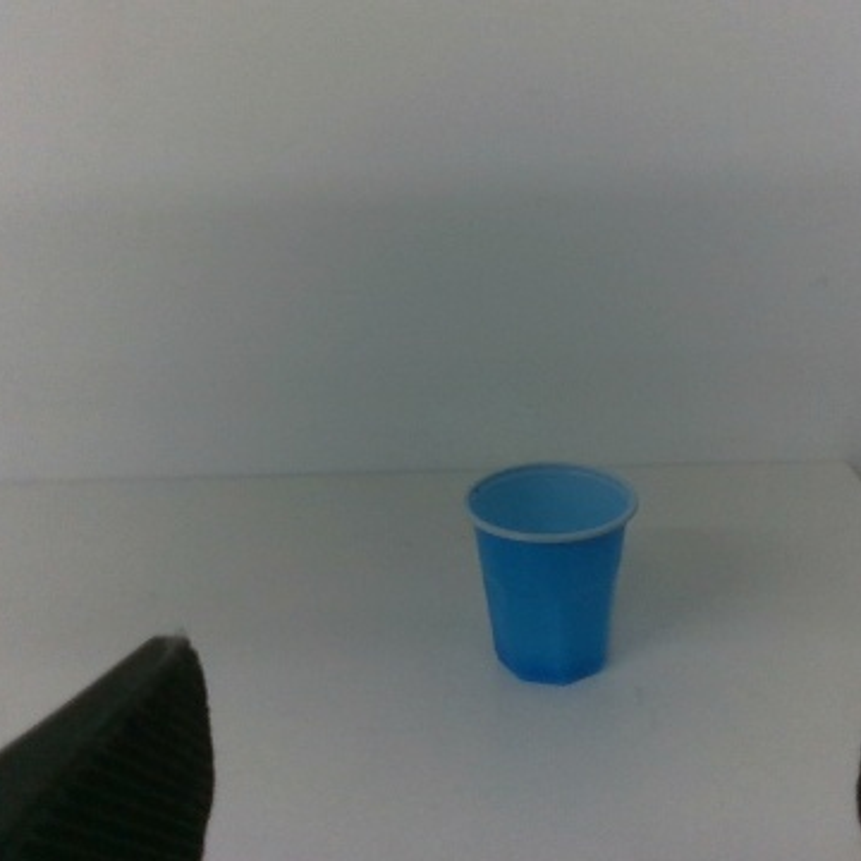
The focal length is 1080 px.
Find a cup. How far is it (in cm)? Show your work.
Location: (553, 510)
Endpoints: (552, 465), (552, 682)
Span in pixels = 682 − 465 = 217 px
Real span ≈ 9.2 cm
Distance from the camera = focal length × real span / span in pixels = 1080 × 9.2 / 217 = 45.8 cm
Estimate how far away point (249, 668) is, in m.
0.476
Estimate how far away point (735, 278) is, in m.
0.616
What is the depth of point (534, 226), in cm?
60.5
